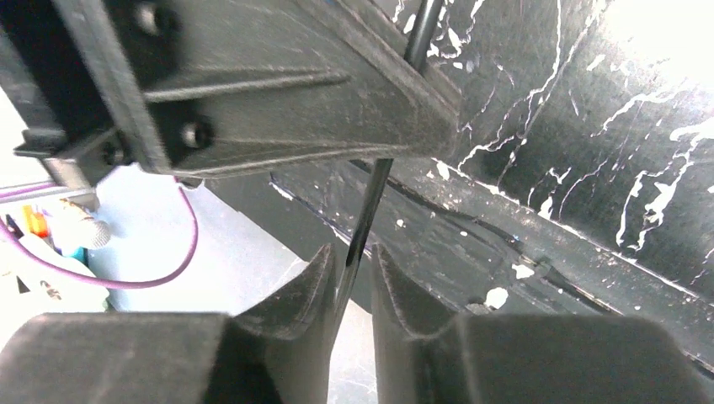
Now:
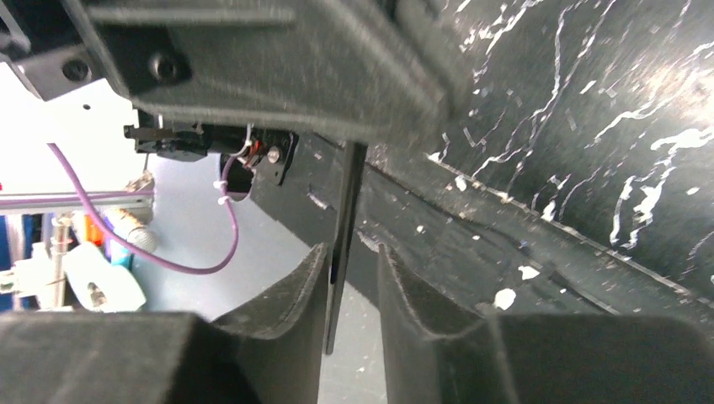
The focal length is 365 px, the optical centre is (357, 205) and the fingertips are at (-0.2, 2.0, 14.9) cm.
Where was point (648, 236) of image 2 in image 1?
[658, 238]
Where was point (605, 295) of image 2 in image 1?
[606, 295]
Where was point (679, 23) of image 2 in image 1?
out of view
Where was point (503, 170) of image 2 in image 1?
[493, 161]
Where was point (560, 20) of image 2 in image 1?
out of view
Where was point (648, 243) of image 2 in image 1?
[657, 245]
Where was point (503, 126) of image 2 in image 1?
[493, 109]
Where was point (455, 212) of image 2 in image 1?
[438, 202]
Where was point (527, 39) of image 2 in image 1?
[521, 0]
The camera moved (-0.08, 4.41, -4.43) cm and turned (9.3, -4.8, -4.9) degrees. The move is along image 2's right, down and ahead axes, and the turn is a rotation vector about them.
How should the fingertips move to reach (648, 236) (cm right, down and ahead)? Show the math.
Match in image 1: (658, 238)
Lens distortion: small
Without the rotation = (658, 238) rotated by (-9.3, 4.8, 4.9) degrees = (719, 335)
Parallax in y = 335 - 236 = 99 px
Pixels from centre = 335 - 205 = 130 px
Depth = (focal length * move down - pixels from centre * move ahead) / parallax = (365 * 4.41 - 130 * (-4.43)) / 99 = (1609.65 - (-575.9)) / 99 = 2185.55 / 99 = 22.1 cm
Right of the camera ≈ 17.9 cm
Down from the camera ≈ 1.9 cm
Offset = (right, down, depth) - fingertips = (17.9, 1.9, 22.1) - (-0.2, 2.0, 14.9) = (18.1, -0.1, 7.2) cm
If I closed now, would that point be between the fingertips? no
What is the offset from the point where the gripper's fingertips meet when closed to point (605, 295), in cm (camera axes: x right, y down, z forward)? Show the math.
Match in image 1: (606, 295)
Lens distortion: small
Without the rotation = (606, 295) rotated by (-9.3, 4.8, 4.9) degrees = (659, 395)
Parallax in y = 395 - 295 = 100 px
Pixels from centre = 395 - 205 = 190 px
Depth = (focal length * move down - pixels from centre * move ahead) / parallax = (365 * 4.41 - 190 * (-4.43)) / 100 = (1609.65 - (-841.7)) / 100 = 2451.35 / 100 = 24.5 cm
Right of the camera ≈ 16.9 cm
Down from the camera ≈ 6.1 cm
Offset = (right, down, depth) - fingertips = (16.9, 6.1, 24.5) - (-0.2, 2.0, 14.9) = (17.1, 4.1, 9.6) cm
If I closed now, would that point be between the fingertips? no
